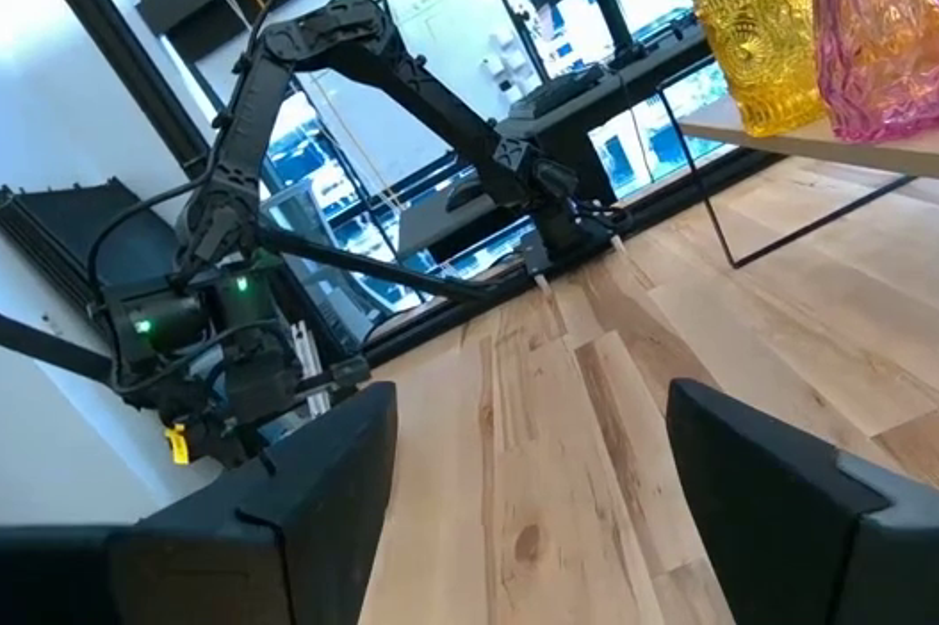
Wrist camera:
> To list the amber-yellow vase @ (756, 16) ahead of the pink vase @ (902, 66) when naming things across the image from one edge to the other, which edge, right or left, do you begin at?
left
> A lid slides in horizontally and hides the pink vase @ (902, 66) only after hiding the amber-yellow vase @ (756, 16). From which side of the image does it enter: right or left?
left
